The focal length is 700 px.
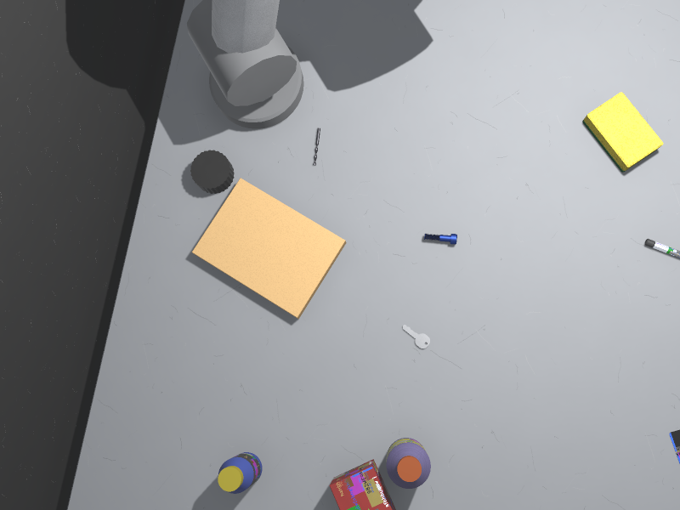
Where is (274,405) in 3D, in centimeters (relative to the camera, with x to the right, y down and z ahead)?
(-9.3, 21.5, 100.2)

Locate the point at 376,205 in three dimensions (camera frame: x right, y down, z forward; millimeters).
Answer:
(55, -74, 1044)

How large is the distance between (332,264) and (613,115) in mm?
462

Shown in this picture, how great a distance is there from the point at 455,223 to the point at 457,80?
0.224m

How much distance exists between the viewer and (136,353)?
1.028 m

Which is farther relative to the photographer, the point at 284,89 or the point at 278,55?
the point at 284,89

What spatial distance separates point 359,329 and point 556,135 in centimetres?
41.2

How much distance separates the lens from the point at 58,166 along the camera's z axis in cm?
88.5

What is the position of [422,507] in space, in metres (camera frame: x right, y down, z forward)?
(0.114, 0.348, 0.964)

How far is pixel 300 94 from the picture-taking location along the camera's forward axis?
1.066 meters

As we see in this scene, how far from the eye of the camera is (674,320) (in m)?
0.986

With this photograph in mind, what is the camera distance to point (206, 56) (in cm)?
93.9

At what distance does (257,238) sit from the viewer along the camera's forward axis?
1025 mm

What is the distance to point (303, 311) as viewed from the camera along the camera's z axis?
1017 mm

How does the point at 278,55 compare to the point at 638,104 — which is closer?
the point at 278,55

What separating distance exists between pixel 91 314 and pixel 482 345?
1.906 feet

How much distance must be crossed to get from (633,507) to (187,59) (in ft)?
3.041

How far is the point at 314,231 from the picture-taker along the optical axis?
3.351 feet

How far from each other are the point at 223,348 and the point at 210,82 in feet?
1.316

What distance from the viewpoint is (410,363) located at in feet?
3.280
